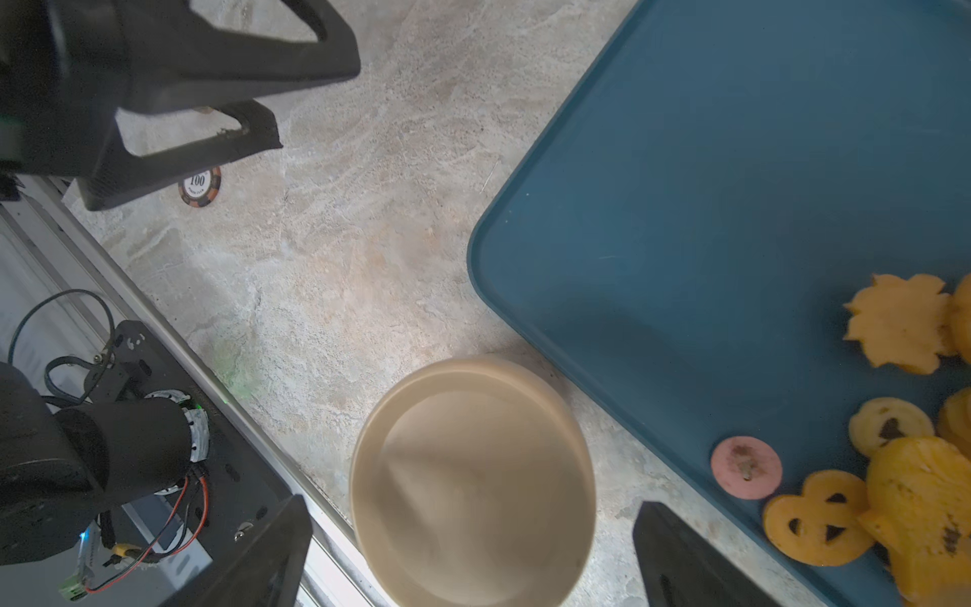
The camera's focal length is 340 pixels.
required vertical end effector shift to the blue tray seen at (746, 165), wrist frame (meters; positive means up)	0.076
forward distance from fingertips along the gripper's pointing direction to the blue tray (meters)	0.144
the beige lid offset from the fingertips along pointing direction (meters)	0.011
the blue tray lateral position vs fingertips (meters; use signs: + is right)	0.152
